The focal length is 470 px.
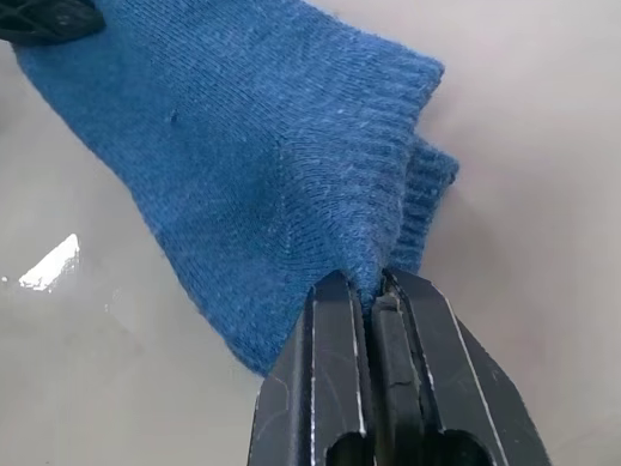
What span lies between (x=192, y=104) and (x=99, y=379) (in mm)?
98

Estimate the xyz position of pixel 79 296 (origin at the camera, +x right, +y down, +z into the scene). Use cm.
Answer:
(-8.5, 2.3, 17.4)

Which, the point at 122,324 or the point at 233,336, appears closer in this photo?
the point at 233,336

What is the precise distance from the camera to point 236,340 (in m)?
0.112

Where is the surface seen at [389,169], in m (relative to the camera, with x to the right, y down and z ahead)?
(0.017, -0.014, 0.104)

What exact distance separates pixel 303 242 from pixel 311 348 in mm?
40

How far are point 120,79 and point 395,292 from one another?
122 mm

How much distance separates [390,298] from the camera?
0.251 ft

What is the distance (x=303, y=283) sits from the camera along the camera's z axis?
0.343ft

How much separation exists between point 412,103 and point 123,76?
96mm

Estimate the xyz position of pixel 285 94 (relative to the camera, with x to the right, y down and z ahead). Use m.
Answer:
(-0.006, -0.036, 0.122)

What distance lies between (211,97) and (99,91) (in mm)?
50

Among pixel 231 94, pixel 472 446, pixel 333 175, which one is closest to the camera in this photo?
pixel 472 446

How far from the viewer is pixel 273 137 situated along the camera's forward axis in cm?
11.6

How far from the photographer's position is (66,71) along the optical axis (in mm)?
163

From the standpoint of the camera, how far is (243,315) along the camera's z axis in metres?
0.113

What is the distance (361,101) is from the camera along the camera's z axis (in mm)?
114

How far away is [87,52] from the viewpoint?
0.529 feet

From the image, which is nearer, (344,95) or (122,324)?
(344,95)

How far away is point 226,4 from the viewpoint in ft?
0.461

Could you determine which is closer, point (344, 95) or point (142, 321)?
point (344, 95)

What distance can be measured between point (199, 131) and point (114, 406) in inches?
3.76

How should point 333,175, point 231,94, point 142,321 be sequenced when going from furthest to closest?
point 142,321, point 231,94, point 333,175
